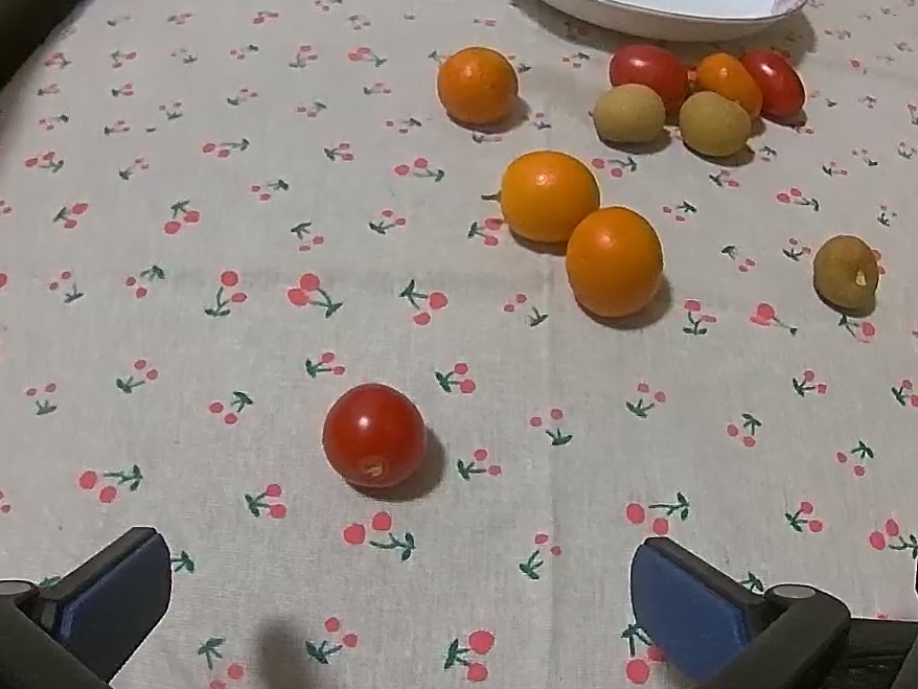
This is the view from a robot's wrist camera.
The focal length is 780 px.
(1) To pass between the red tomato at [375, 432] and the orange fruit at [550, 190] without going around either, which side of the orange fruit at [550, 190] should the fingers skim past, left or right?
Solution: Left
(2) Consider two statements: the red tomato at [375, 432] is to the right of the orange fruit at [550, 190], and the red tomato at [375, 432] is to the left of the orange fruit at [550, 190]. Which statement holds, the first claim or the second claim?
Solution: The second claim
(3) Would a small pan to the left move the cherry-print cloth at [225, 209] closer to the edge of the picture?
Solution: No
